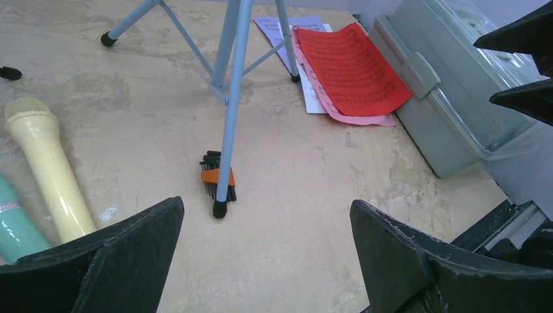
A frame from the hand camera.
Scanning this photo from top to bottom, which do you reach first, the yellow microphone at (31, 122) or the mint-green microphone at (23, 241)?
the yellow microphone
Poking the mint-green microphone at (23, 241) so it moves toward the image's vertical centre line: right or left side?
left
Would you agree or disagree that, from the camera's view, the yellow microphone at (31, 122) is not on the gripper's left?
disagree
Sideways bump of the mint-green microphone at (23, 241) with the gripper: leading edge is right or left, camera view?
left
